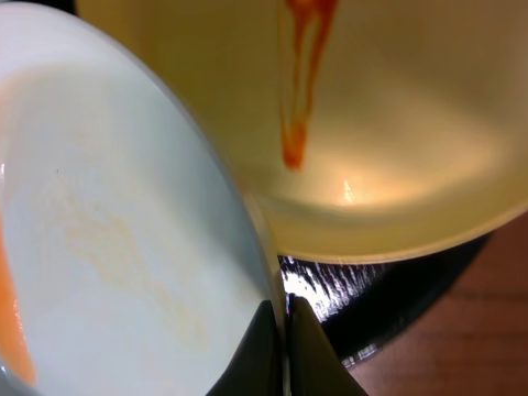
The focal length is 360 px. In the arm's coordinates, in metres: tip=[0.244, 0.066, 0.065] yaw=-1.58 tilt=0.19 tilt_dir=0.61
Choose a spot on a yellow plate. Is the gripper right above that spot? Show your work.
Yellow plate: at (471, 88)
Going straight down, the gripper lands at: (288, 246)
Offset right in the image ≈ 0.067 m
Offset up in the image ≈ 0.062 m
Image right, in the arm's axes = (cos(yaw), sin(yaw)) = (cos(-1.58), sin(-1.58)) = (-0.009, -1.000)
Image up, in the arm's axes = (-sin(yaw), cos(yaw)) = (1.000, -0.009)
Move = offset right × image right + offset up × image up = 0.067 × (-0.009, -1.000) + 0.062 × (1.000, -0.009) = (0.061, -0.068) m
Goal = tip + move = (0.244, 0.066) + (0.061, -0.068) = (0.305, -0.002) m
Distance to move = √(0.061² + (-0.068)²) = 0.091 m
Lined up (within 0.02 m)? 0.091 ≥ 0.02, so no
